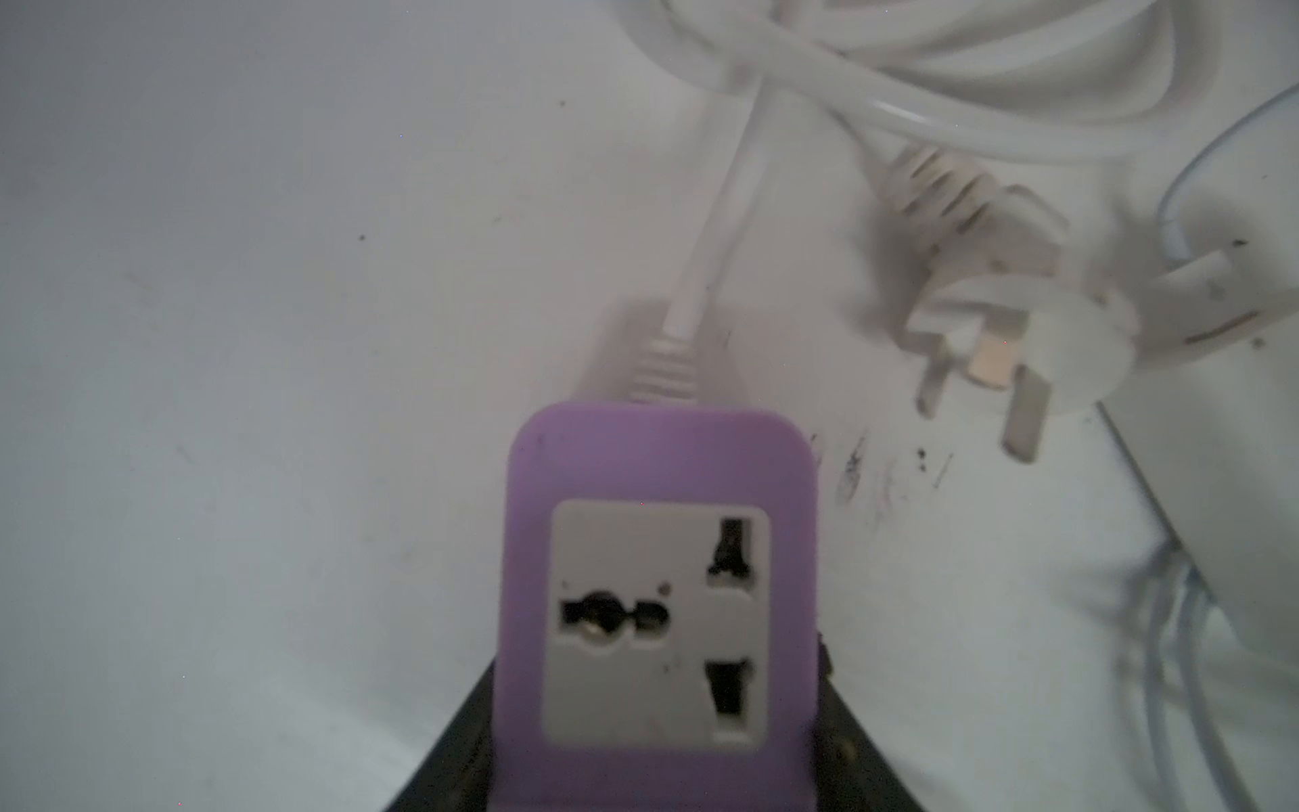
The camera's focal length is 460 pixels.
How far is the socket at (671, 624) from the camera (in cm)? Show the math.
Real span ≈ 3.1 cm
Endpoints: (547, 621), (767, 628)
Span in pixels = √((767 - 547)² + (628 - 621)²) = 220 px
Distance from the camera = focal length × real span / span in pixels = 460 × 3.1 / 220 = 6.5 cm
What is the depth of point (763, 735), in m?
0.064
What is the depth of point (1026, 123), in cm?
9.4
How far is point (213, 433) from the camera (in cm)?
9.7
